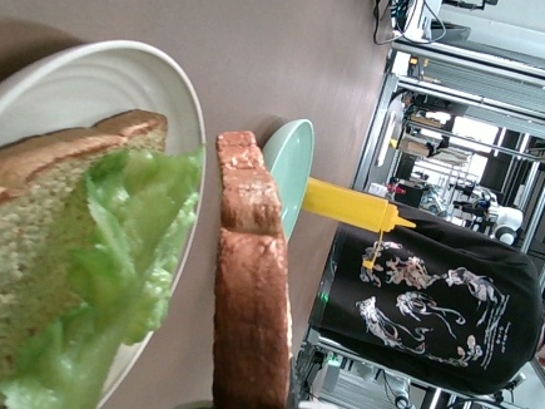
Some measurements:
Question: From this vantage point, how far off is point (340,162)? Answer in a sentence.
Answer: The depth is 109.0 centimeters.

Question: How far off is point (4,163) from whoever took this picture? Tell me briefly.
Answer: Around 17.1 centimeters.

Question: quick check: point (108,227) or point (152,142) closer to cam? Answer in a sentence.
Answer: The closer one is point (108,227).

Question: I wonder if point (290,37) is further away from the camera than point (125,232). True or false?
Answer: True.

Question: At what distance from the camera does point (60,118) appear? Tell me briefly.
Answer: Estimated at 20.1 centimeters.

